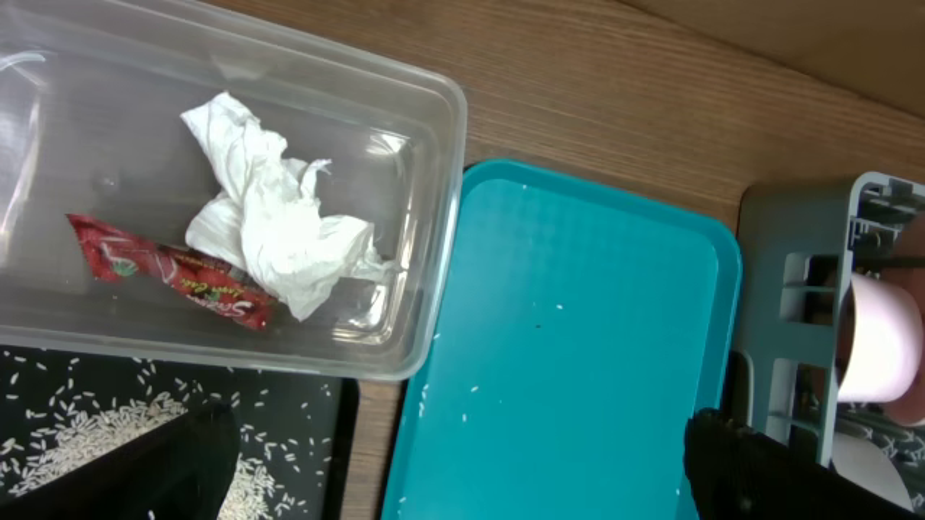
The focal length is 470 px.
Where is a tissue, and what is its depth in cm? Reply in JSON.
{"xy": [257, 226], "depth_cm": 30.0}
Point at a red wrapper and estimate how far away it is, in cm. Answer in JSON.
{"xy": [123, 254], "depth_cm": 30.0}
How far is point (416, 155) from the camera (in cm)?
38.1
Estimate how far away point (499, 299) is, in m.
0.399
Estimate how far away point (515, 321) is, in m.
0.403
